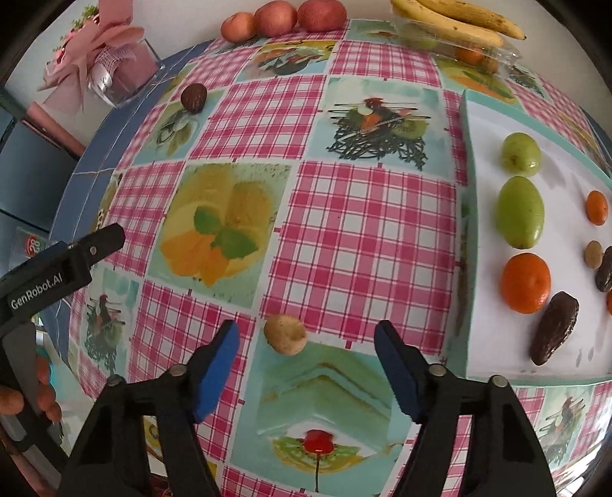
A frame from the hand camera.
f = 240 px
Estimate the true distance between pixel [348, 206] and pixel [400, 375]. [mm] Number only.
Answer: 111
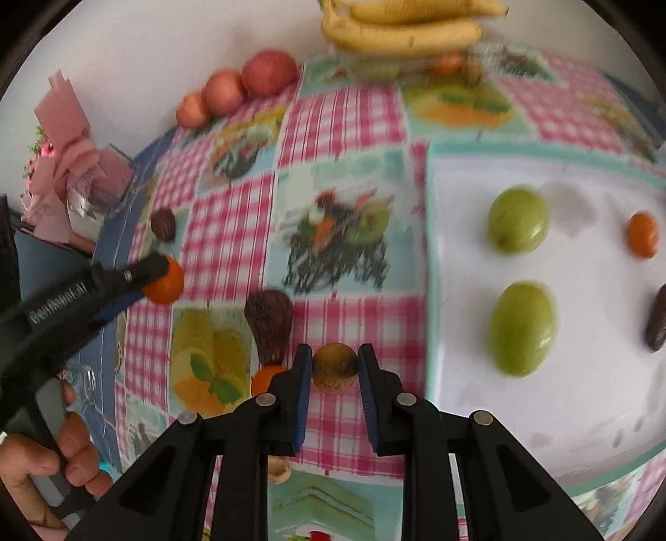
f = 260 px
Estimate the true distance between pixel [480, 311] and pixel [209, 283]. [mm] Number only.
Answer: 218
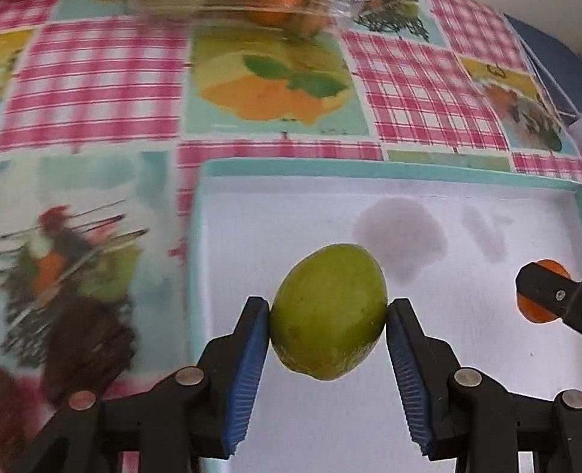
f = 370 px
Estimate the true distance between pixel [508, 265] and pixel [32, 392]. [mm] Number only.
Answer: 285
